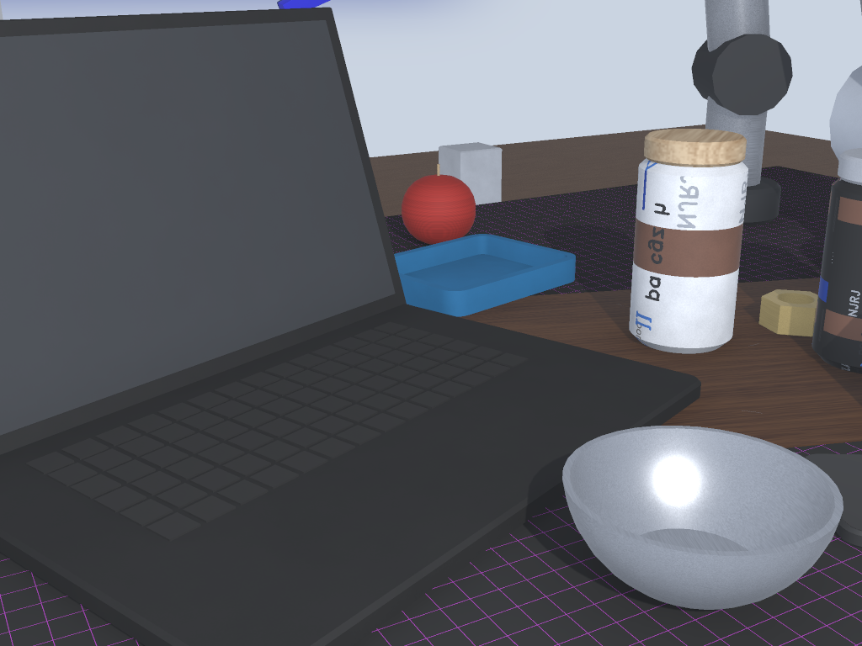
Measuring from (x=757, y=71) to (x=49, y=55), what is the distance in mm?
654

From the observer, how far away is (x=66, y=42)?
0.537 meters

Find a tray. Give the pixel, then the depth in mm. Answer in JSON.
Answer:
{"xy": [478, 267], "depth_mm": 834}

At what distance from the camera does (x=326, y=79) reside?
676mm

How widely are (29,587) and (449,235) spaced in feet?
1.810

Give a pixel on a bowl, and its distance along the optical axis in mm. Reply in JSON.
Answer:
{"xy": [700, 511], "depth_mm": 439}

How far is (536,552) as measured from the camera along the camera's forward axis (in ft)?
1.404

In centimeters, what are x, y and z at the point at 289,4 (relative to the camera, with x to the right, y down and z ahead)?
(-12.8, -28.9, 91.3)

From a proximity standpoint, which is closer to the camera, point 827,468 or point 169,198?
point 827,468

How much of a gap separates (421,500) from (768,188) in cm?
66.0

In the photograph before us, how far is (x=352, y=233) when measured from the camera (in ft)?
2.233

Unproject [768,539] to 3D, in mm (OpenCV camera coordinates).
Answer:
(140, 90, 416)

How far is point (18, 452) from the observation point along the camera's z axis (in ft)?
1.617

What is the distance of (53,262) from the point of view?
520 mm

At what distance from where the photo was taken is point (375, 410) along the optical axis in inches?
21.05

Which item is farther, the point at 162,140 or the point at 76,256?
the point at 162,140

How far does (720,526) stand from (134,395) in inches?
12.28

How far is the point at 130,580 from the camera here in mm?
387

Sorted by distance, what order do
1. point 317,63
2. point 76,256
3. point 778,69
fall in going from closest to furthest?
point 76,256
point 317,63
point 778,69
